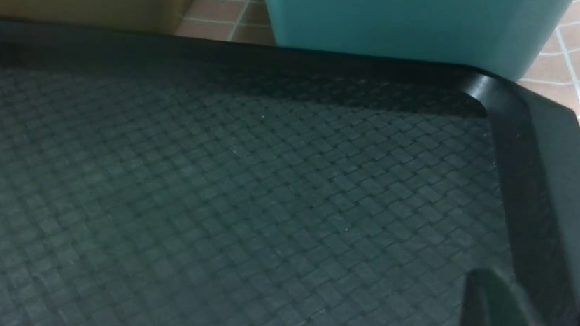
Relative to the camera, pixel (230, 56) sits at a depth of 42.5 cm.
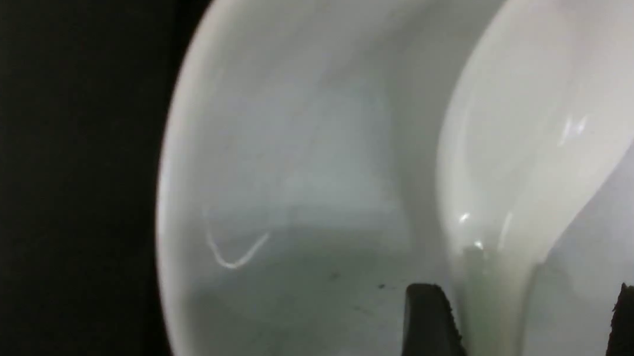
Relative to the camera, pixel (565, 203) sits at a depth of 13.3 cm.
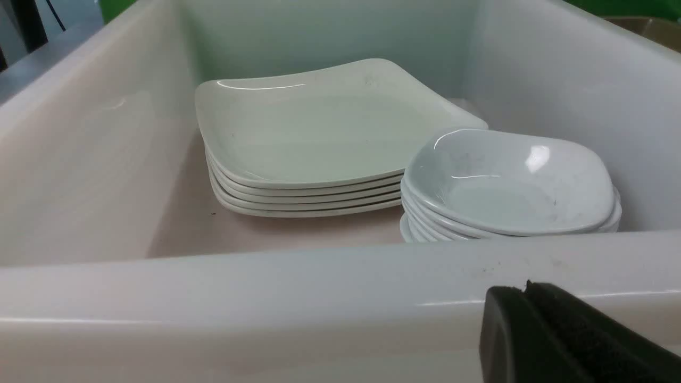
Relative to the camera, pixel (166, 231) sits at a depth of 39.4 cm.
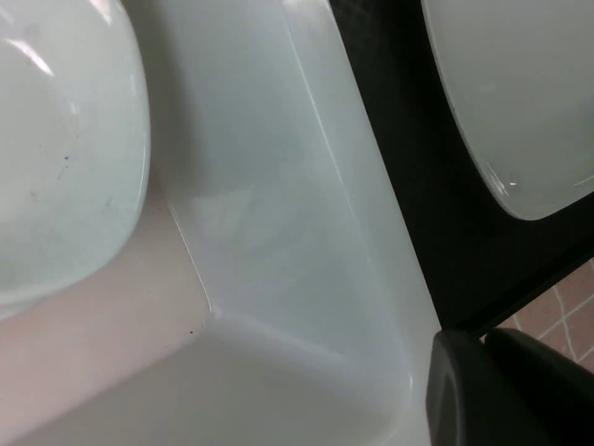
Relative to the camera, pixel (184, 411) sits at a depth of 25.6 cm.
